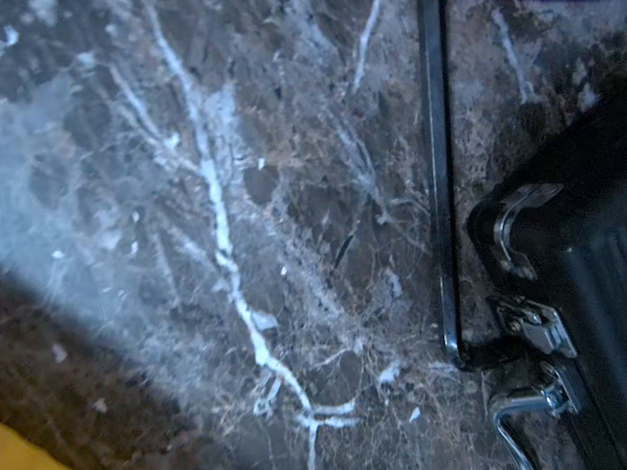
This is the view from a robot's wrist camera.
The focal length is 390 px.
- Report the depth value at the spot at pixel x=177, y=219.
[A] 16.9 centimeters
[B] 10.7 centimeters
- A
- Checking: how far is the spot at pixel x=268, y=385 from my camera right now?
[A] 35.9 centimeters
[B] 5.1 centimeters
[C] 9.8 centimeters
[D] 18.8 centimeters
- D
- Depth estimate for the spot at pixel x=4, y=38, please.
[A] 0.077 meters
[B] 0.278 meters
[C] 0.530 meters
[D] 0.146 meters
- D
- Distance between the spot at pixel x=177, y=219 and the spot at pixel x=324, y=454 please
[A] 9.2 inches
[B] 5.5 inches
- B
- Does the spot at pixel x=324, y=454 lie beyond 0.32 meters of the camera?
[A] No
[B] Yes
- A
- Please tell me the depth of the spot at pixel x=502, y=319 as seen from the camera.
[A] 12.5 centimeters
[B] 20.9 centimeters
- B
